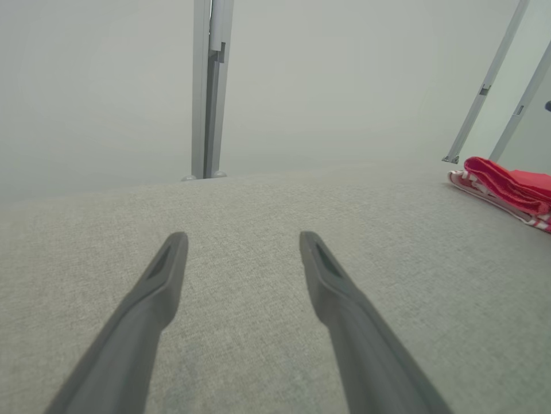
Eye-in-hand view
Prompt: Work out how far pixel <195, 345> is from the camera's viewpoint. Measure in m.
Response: 0.129

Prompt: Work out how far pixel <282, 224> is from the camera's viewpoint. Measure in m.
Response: 0.242

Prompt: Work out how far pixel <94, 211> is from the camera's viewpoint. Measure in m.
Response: 0.222

